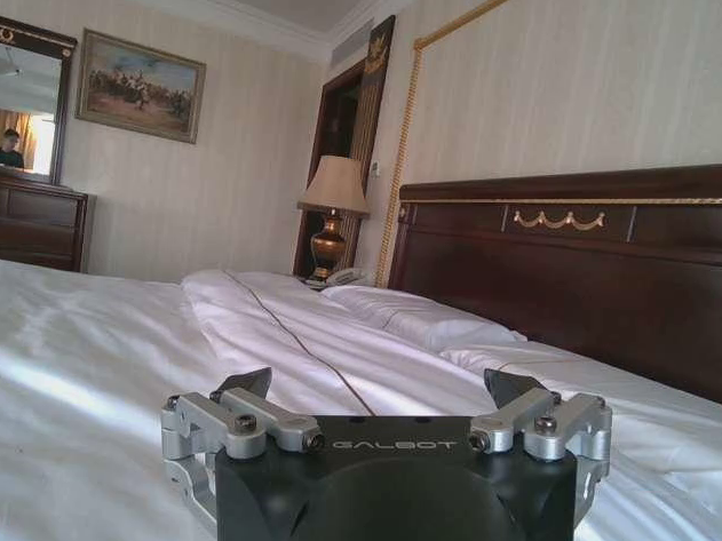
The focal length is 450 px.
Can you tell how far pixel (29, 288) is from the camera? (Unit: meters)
1.12 meters.

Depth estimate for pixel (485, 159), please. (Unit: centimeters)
183 centimeters.

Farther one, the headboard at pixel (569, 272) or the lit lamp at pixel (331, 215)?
The lit lamp.

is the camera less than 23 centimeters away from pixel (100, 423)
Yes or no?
No.

